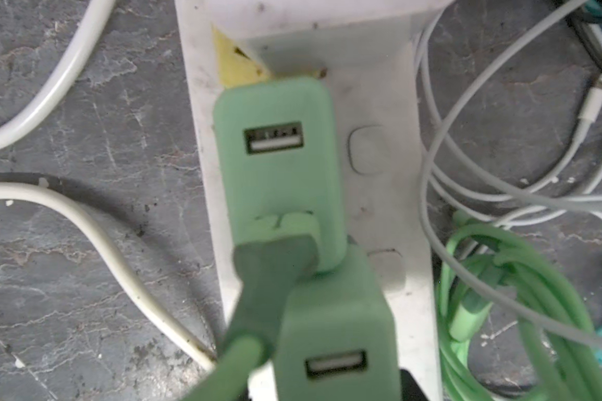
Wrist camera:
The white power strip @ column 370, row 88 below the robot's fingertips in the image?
No
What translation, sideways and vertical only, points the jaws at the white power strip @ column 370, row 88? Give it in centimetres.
1.8 centimetres to the right; 6.3 centimetres up
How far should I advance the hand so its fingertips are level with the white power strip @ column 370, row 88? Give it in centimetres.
Approx. 5.0 centimetres
